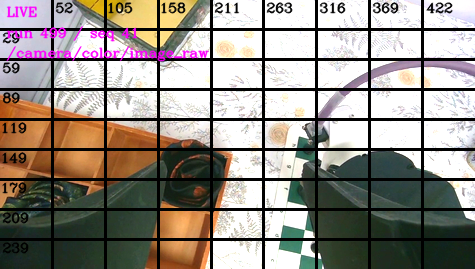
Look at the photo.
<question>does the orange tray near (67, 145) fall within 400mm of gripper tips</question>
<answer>yes</answer>
